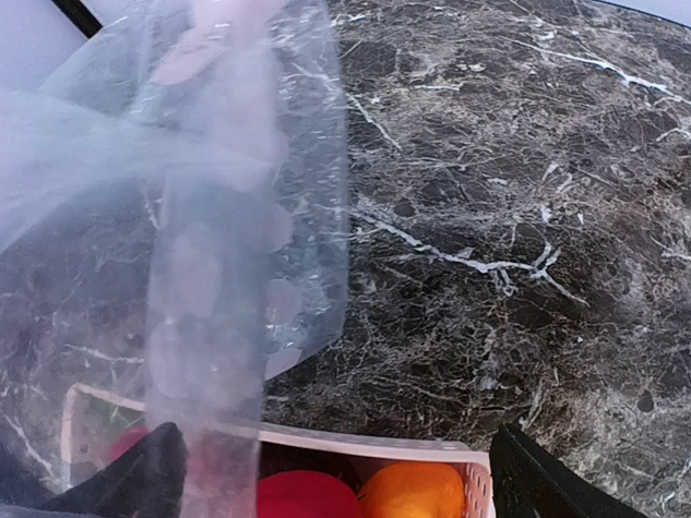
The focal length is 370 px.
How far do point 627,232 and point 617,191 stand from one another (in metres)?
0.038

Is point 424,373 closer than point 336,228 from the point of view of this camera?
Yes

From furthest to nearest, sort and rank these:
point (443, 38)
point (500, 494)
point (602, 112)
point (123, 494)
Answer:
point (443, 38), point (602, 112), point (500, 494), point (123, 494)

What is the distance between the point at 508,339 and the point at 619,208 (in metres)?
0.149

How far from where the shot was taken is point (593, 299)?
0.778 ft

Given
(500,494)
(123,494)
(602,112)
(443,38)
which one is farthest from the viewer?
(443,38)

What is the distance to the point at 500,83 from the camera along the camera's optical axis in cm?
30.8

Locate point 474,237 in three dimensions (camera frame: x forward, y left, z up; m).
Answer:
(0.272, -0.097, 0.017)

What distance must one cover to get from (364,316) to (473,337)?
0.265 feet

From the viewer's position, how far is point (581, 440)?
20.9 cm

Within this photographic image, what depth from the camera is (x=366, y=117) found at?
0.325 meters

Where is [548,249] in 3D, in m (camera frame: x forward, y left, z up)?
(0.256, -0.154, 0.008)

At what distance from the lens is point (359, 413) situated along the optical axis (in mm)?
250

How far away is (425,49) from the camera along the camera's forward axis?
33.8 centimetres

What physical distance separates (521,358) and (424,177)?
15.9cm

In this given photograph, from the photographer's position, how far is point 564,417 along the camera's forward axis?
0.217 metres

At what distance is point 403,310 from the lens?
26.7 centimetres

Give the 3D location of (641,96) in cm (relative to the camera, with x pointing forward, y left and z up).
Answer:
(27.4, -30.3, 16.6)

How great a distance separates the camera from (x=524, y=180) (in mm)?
276

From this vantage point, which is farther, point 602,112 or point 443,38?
point 443,38

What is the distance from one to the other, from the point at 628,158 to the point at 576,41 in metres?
0.155

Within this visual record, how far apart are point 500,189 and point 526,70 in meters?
0.145

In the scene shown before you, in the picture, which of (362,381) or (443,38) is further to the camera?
(443,38)
